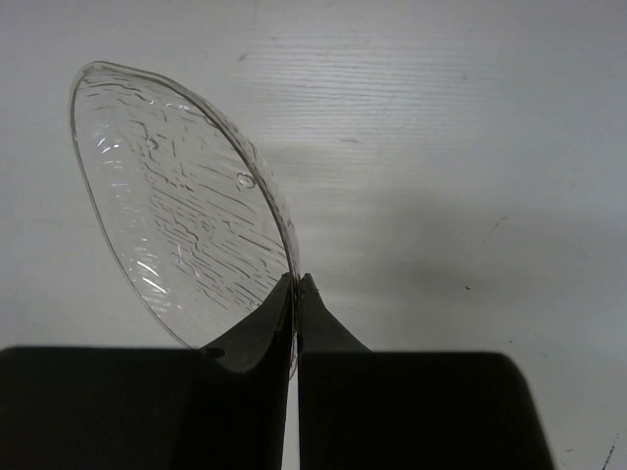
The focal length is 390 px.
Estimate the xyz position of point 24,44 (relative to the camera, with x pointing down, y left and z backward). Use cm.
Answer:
(-16.0, 23.6, -31.0)

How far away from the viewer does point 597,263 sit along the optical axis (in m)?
0.231

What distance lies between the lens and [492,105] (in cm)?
22.8

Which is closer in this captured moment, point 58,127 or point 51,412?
point 51,412

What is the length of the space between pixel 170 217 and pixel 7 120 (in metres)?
0.261

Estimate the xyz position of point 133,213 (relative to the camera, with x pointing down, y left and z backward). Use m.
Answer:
(-0.014, 0.092, -0.194)

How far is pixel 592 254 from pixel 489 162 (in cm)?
8.4

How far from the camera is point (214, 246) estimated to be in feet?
0.620

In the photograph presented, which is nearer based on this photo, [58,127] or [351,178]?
[351,178]

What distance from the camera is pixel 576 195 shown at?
0.743 ft

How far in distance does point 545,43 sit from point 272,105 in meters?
0.168

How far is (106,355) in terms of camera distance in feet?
0.110

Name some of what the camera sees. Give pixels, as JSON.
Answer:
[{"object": "clear plate", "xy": [186, 196]}]

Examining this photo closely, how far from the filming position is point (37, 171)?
1.102ft

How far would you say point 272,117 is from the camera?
0.873 ft

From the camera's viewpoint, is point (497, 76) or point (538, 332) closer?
point (497, 76)

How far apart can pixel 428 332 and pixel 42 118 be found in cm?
35.8

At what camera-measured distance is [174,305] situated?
202 millimetres
